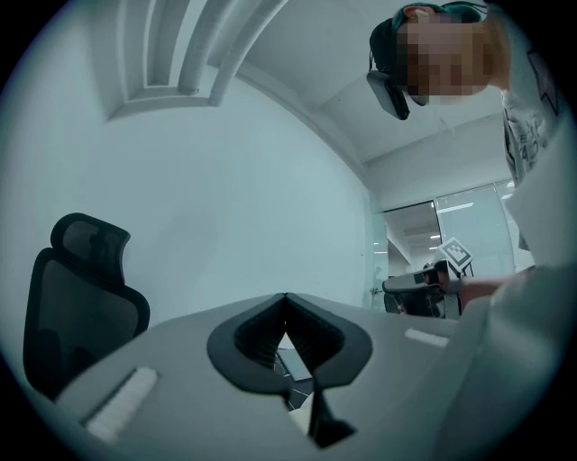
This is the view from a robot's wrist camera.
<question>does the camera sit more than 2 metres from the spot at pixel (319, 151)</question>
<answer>nope</answer>
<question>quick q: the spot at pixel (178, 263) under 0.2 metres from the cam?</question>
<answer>nope</answer>
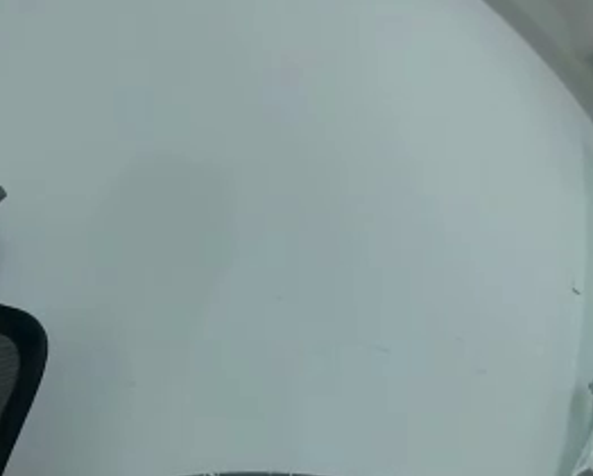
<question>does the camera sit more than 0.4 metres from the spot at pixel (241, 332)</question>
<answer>yep</answer>
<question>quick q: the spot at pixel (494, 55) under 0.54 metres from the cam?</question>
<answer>nope</answer>
